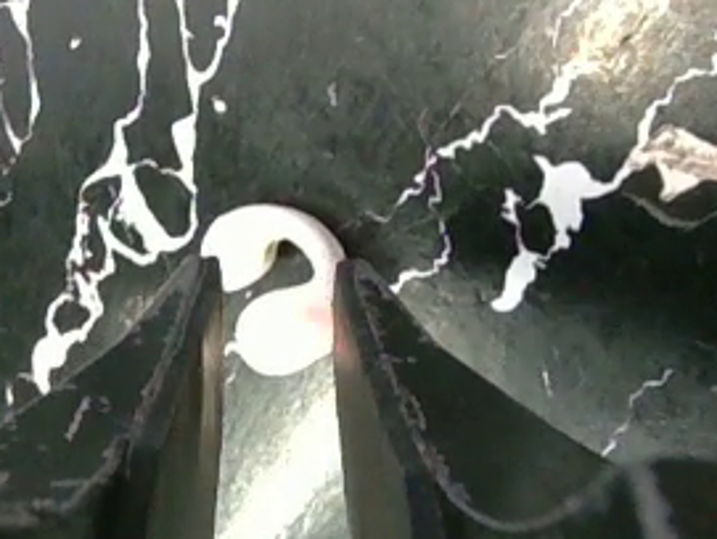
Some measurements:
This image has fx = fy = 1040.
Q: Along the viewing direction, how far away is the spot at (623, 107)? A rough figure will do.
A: 13 cm, roughly.
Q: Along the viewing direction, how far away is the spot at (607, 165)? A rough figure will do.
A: 13 cm, roughly.
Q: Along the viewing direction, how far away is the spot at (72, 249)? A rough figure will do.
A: 21 cm, roughly.
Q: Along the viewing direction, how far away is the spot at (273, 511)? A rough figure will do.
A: 20 cm, roughly.
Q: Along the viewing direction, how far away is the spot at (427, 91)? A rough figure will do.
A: 15 cm, roughly.
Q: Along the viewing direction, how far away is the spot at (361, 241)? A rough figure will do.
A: 16 cm, roughly.
